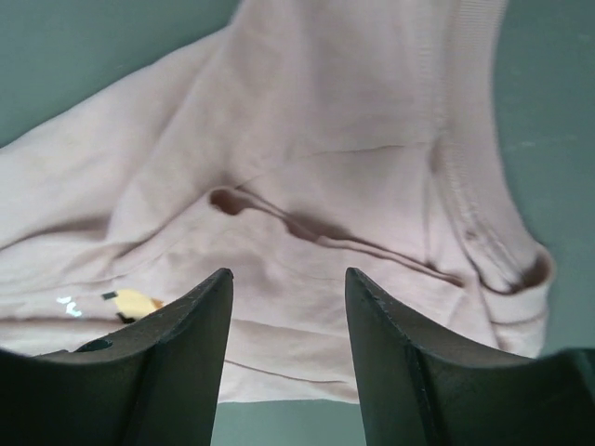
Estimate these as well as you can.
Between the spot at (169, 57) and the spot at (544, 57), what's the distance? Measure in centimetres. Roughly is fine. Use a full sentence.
The distance from the spot at (169, 57) to the spot at (544, 57) is 17 centimetres.

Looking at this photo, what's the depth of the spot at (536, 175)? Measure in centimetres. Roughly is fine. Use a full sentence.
Seen from the camera, the spot at (536, 175) lies at a depth of 17 centimetres.

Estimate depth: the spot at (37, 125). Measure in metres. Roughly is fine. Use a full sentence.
Along the camera's viewing axis, the spot at (37, 125) is 0.22 metres out.

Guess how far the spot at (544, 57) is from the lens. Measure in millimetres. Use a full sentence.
In this image, the depth of the spot at (544, 57) is roughly 150 millimetres.

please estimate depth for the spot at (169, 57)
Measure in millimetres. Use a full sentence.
From where the picture was taken, the spot at (169, 57) is about 174 millimetres away.

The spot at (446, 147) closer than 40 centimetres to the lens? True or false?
true

